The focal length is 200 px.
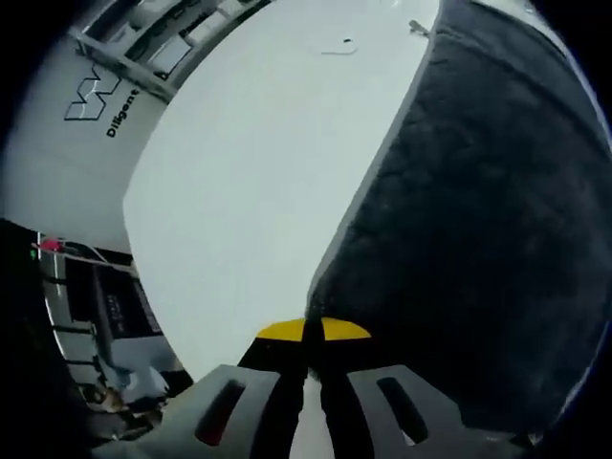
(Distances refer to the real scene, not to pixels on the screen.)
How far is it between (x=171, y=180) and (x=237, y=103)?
16.6 centimetres

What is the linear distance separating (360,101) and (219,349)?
0.908ft

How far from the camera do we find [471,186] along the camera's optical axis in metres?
0.102

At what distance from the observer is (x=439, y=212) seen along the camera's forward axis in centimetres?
11.0

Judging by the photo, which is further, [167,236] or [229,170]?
[167,236]

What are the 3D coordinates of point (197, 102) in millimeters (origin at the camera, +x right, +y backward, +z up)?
(-233, -314, 262)

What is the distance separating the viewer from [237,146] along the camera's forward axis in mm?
208

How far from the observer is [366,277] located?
4.82 inches

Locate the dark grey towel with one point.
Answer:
(488, 239)

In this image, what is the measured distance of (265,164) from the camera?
7.16 inches

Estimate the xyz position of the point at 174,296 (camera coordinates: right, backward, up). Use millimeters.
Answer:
(-181, -217, -92)

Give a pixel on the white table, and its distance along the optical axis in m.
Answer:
(258, 182), 0.181 m

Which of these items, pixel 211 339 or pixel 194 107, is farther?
pixel 194 107

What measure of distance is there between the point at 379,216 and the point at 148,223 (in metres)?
0.391

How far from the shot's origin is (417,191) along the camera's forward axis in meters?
0.118

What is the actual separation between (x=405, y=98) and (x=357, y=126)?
0.052m

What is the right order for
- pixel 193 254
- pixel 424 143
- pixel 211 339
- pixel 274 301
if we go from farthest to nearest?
1. pixel 193 254
2. pixel 211 339
3. pixel 274 301
4. pixel 424 143

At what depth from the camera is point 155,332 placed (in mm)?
1207

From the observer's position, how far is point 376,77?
14.9 centimetres
